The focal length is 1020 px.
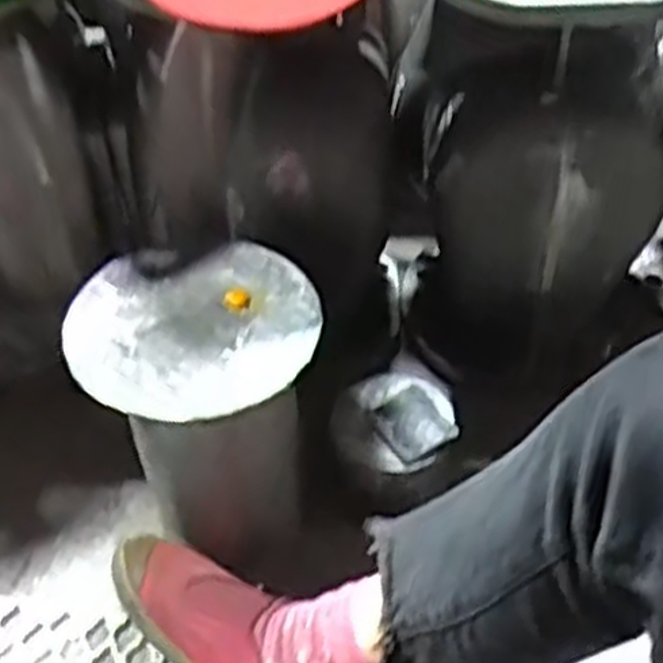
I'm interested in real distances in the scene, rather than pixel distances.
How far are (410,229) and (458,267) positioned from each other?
0.169 meters

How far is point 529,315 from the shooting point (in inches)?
32.43

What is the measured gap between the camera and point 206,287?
2.211 ft

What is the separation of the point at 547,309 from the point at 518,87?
0.622 feet

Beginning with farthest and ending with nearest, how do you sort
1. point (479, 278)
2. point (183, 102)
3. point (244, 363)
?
point (479, 278) > point (183, 102) > point (244, 363)

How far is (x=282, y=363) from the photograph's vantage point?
634 millimetres

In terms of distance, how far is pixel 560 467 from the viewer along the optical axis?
0.434 metres

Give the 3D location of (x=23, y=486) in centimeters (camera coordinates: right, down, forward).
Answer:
(-30.3, 15.5, 104.5)

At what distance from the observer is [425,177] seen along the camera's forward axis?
81.6 cm

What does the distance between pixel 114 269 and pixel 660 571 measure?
0.420 m

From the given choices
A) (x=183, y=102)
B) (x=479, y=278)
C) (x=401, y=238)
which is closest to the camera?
(x=183, y=102)

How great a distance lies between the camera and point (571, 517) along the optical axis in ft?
1.419

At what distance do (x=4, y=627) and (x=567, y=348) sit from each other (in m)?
0.482

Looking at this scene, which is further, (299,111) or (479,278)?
(479,278)

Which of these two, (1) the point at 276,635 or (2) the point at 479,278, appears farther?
(2) the point at 479,278

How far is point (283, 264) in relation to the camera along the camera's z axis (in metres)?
0.685

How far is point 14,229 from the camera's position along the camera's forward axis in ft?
2.412

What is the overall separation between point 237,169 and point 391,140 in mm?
129

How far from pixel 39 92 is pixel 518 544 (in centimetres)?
44.2

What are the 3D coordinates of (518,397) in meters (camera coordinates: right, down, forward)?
(0.164, 0.057, 0.880)

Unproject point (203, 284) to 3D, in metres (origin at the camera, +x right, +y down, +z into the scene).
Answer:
(-0.081, -0.030, 0.676)

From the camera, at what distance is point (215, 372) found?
24.75 inches

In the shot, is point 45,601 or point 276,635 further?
point 45,601
